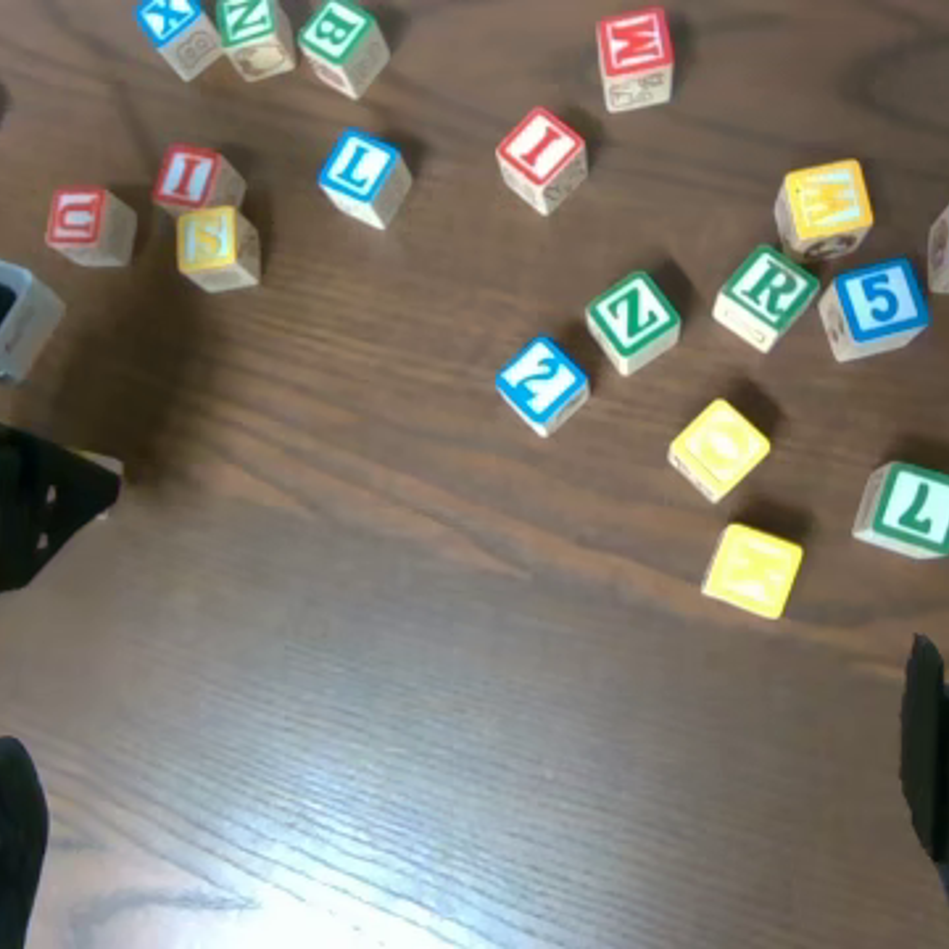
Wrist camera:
Input: How far is the yellow cube @ (720, 446) from where the picture was taken? Roughly is fine.
Output: The depth is 349 mm.
Input: Teleop here, how wide is the yellow cube @ (720, 446) so I can set the jaws? Roughly is fine.
Output: About 34 mm across.
